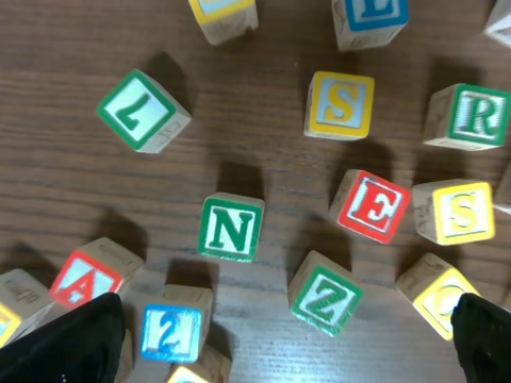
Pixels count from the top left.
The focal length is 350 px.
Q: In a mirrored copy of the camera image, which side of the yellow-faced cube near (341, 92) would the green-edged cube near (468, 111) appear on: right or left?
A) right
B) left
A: B)
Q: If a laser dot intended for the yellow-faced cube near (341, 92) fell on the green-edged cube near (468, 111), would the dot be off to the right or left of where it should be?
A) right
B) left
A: A)
